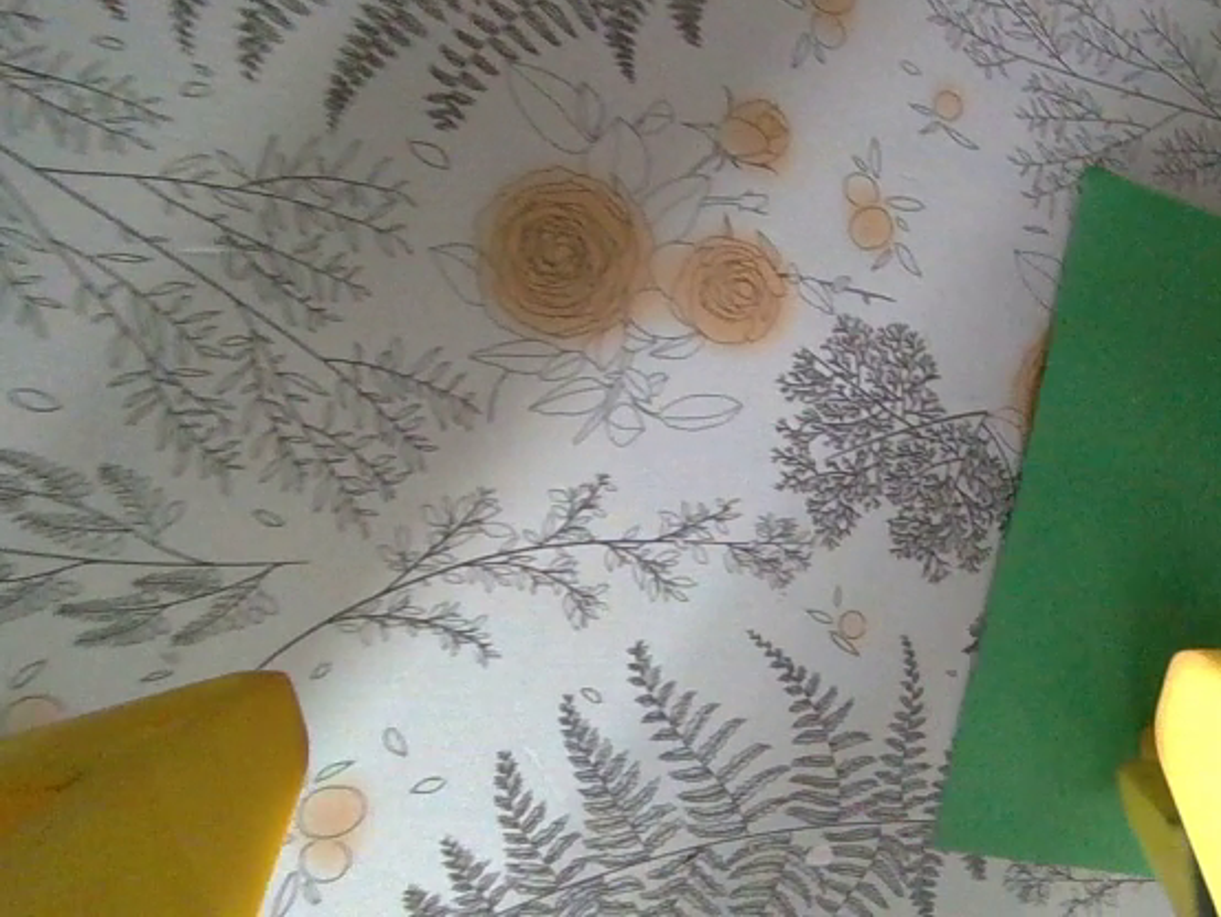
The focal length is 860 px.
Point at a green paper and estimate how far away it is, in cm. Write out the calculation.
Pixel: (1186, 316)
Edge pixels: (1063, 863), (1212, 217)
Size in the image = sqrt((1212 - 1063)^2 + (863 - 217)^2) = 663 px
Real size ≈ 19.6 cm
Depth = focal length * real size / size in the image = 860 * 19.6 / 663 = 25.4 cm
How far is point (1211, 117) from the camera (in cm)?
26.4
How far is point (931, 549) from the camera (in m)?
0.228
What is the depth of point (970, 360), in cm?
23.3
